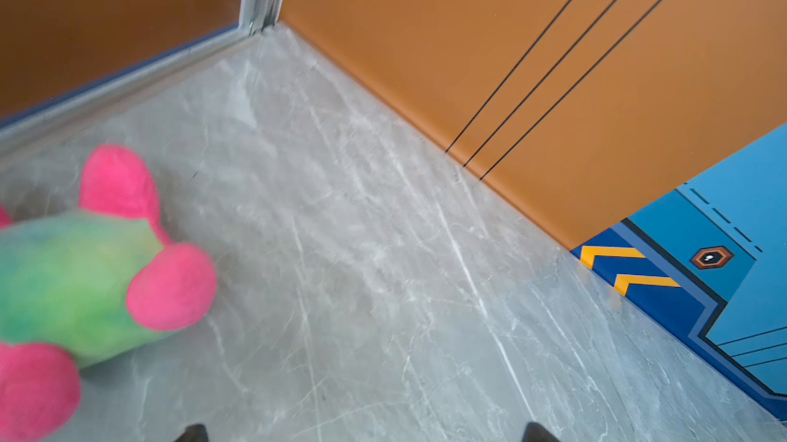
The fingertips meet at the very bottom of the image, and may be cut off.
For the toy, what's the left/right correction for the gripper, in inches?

About 5.6 inches to the left, I think.

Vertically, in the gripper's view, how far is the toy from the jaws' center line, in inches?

0.5 inches up in the tool frame.

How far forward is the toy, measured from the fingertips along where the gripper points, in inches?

Roughly 2.2 inches ahead of the tips.

